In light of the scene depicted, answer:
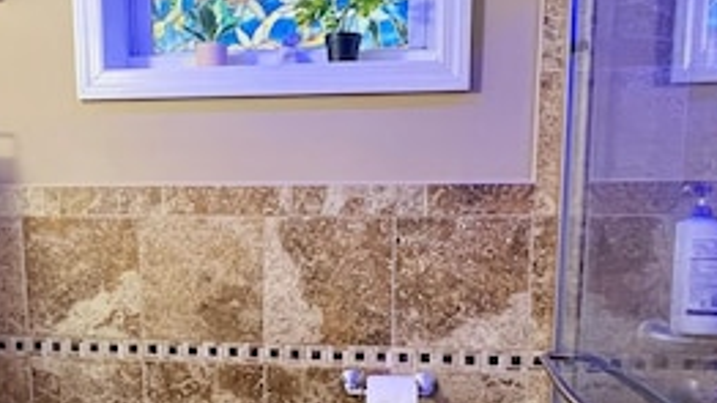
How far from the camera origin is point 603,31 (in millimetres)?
1637

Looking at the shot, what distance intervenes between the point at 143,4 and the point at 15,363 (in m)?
0.96

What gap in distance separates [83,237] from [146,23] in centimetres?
57

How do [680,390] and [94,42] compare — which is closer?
[680,390]

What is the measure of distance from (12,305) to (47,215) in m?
0.25

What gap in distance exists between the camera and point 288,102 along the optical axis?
1.72 m

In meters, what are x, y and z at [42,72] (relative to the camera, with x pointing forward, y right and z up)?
(1.74, -0.76, 0.30)

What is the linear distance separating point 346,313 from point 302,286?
0.12 metres

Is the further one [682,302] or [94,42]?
[94,42]

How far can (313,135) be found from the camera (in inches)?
67.8

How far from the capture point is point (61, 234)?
1733 millimetres

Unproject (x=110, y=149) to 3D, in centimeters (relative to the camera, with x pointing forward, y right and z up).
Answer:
(173, -59, 12)

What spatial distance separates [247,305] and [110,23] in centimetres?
74

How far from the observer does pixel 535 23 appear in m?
1.72

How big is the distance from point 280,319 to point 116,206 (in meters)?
0.47

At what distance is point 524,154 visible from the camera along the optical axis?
1718mm

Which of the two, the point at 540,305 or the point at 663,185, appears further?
the point at 540,305

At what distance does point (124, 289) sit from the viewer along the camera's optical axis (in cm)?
173

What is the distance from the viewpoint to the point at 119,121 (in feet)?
5.68

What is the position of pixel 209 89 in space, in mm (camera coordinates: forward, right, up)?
(1709, -347, 248)

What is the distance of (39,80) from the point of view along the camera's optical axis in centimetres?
174
